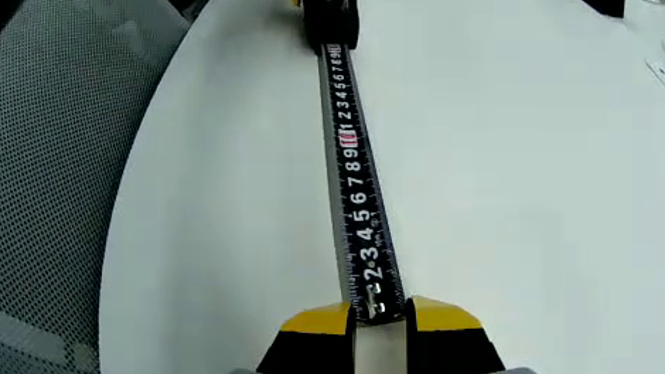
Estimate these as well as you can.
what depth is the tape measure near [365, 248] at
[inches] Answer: 5.2 in
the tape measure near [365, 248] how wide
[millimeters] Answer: 24 mm
